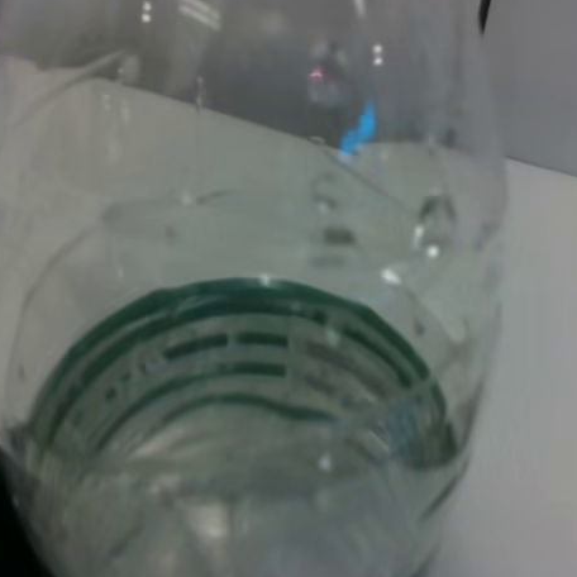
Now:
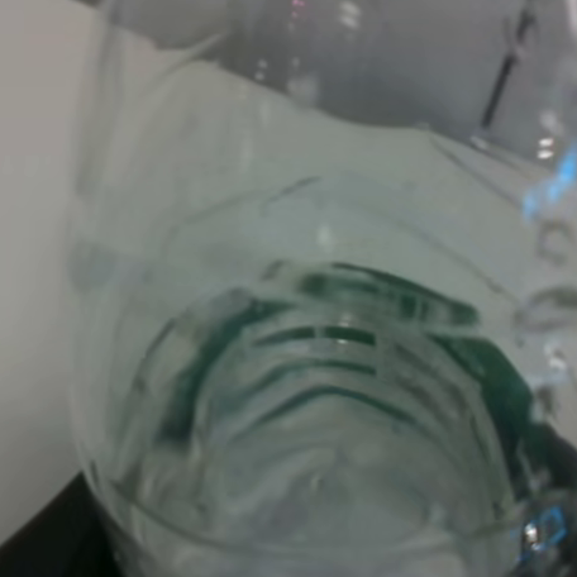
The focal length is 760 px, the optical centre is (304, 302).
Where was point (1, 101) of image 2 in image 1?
out of view
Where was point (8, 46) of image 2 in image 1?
out of view
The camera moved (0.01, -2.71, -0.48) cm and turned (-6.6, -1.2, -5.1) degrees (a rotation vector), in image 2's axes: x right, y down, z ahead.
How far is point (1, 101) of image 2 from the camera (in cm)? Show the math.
Match in image 1: out of view, so can't triangulate
Depth ≈ 28.4 cm
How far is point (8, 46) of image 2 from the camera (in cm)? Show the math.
Match in image 1: out of view, so can't triangulate
Depth ≈ 30.9 cm
